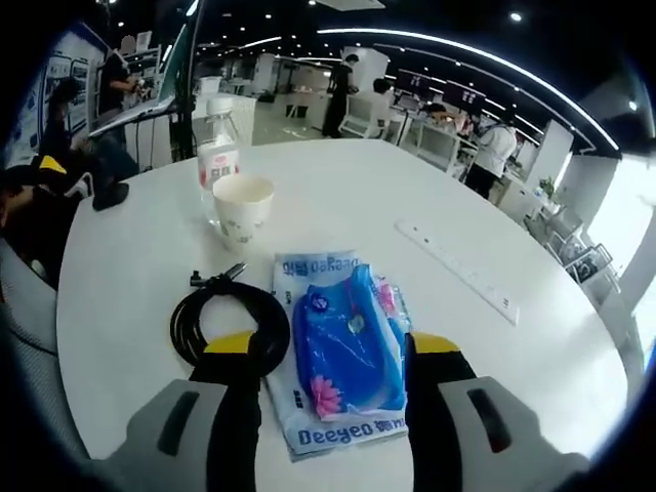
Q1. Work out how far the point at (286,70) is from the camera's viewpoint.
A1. 4.009 m

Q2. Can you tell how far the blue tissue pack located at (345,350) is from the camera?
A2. 0.161 m

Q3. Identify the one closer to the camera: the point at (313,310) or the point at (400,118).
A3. the point at (313,310)

